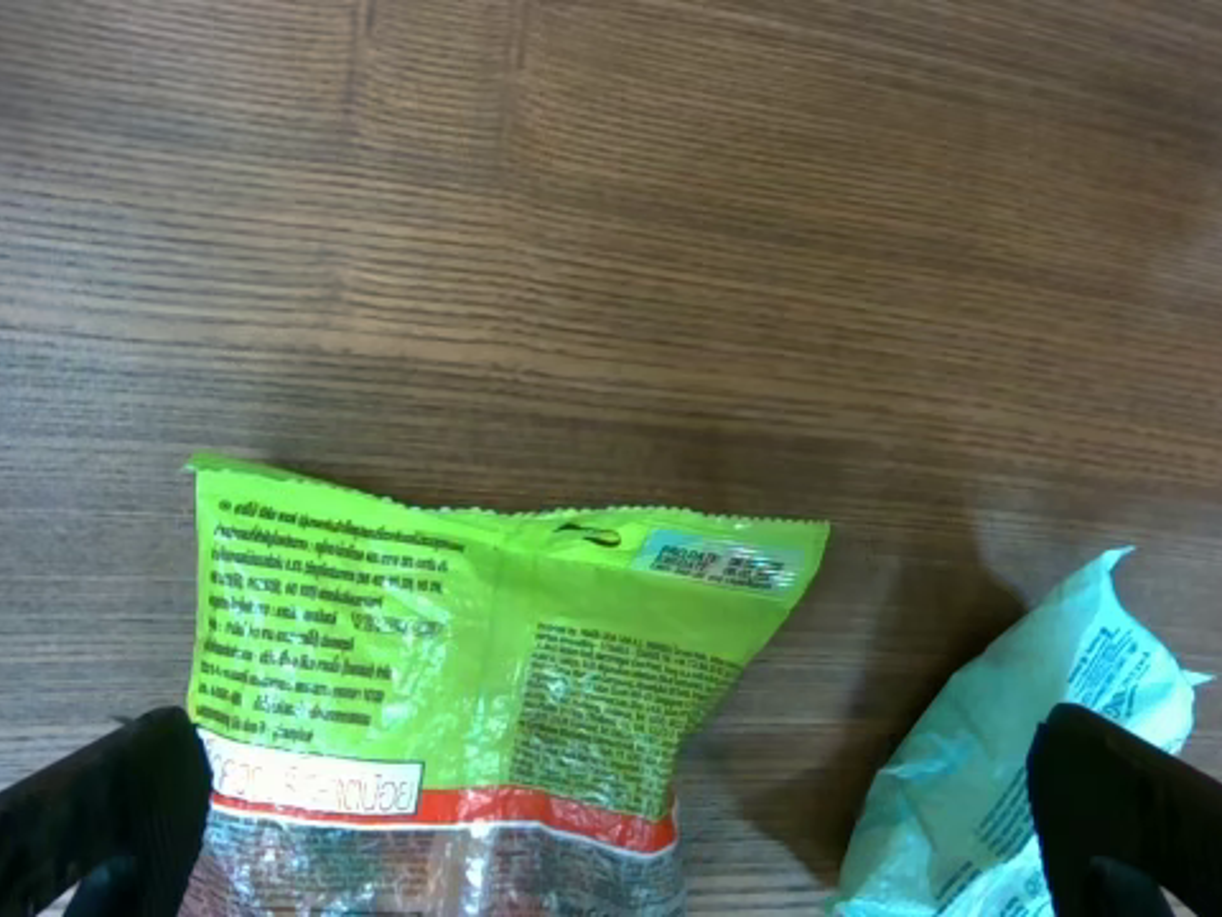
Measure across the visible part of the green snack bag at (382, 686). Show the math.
Physical size ≈ 12.1 cm
Edges: (190, 683), (725, 693)
Apparent size = sqrt((725 - 190)^2 + (693 - 683)^2) = 535 px
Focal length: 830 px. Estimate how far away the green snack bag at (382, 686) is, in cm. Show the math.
Depth = focal length * physical size / apparent size = 830 * 12.1 / 535 = 18.8 cm
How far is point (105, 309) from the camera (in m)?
0.185
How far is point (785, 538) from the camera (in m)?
0.201
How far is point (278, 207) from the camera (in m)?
0.194
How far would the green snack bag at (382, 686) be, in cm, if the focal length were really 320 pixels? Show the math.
Depth = focal length * physical size / apparent size = 320 * 12.1 / 535 = 7.2 cm
